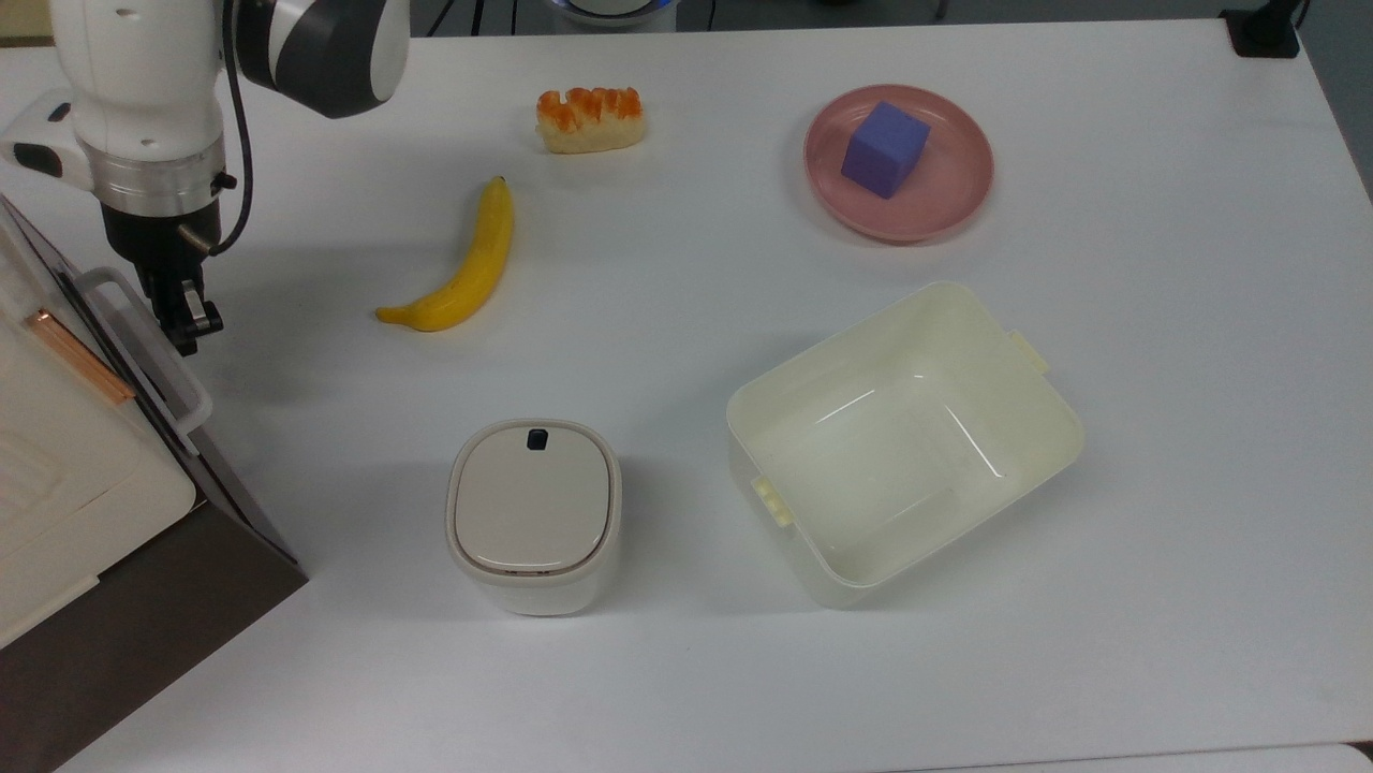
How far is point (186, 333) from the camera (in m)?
0.70
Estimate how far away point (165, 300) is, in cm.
73.0
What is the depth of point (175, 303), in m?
0.71
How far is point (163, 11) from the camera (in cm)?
53.4
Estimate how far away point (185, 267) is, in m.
0.68
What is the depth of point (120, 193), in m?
0.61
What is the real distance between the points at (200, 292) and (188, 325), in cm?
2.6
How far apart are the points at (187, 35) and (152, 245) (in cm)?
16.5
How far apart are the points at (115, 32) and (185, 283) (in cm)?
20.9
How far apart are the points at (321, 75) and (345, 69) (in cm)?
1.6
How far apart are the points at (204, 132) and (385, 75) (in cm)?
11.9
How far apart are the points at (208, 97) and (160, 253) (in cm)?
12.7
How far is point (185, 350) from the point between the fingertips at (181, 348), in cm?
1.7
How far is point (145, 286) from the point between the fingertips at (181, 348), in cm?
7.6
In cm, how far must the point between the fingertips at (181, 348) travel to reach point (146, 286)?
7.6
